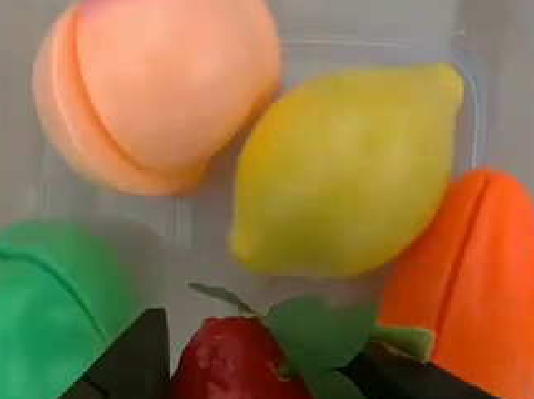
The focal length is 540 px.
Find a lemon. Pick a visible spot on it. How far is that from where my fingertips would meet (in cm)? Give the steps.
Where the fingertips would meet: at (245, 339), depth ≈ 10.9 cm
Lemon: at (348, 150), depth ≈ 10.1 cm
Ahead = object depth − fingertip depth = 10.1 − 10.9 = -0.8 cm
Right of the fingertips ≈ 1.9 cm
Down from the fingertips ≈ -3.7 cm
Total distance = √(ahead² + right² + down²) = √((-0.8)² + 1.9² + (-3.7)²) = 4.2 cm
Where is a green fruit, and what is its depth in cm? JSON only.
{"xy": [37, 303], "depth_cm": 11.3}
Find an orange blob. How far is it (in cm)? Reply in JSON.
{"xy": [466, 285], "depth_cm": 10.0}
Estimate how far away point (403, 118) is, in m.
0.101
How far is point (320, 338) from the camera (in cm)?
8.7
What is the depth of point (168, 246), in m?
0.154
